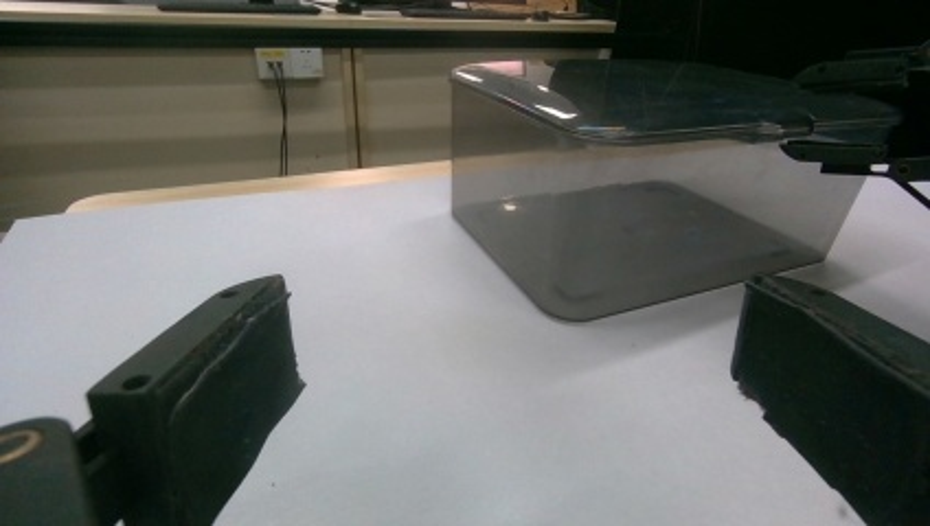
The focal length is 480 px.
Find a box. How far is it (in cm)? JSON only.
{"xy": [634, 200], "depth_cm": 21.3}
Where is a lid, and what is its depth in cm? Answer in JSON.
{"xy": [615, 101], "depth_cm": 23.1}
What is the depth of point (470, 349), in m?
0.223
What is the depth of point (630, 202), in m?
0.213
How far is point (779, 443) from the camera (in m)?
0.183
